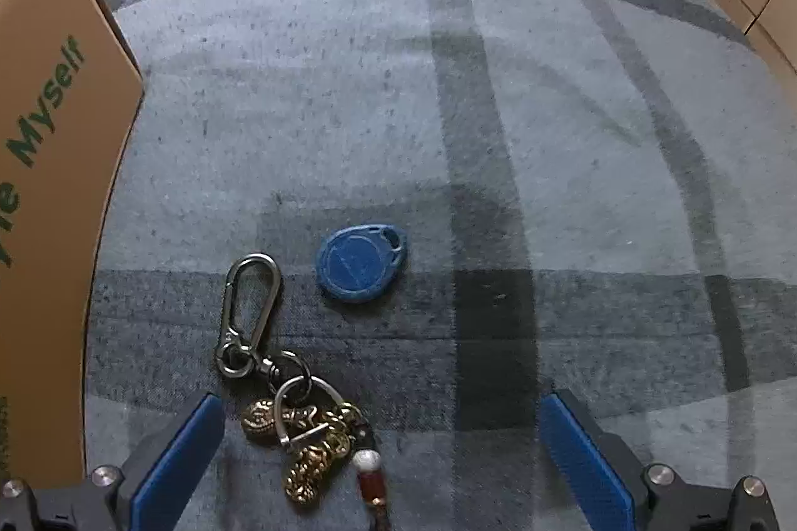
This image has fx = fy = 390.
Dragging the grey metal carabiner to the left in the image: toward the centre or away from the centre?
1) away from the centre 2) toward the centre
1) away from the centre
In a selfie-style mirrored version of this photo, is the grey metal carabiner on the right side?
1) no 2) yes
2) yes
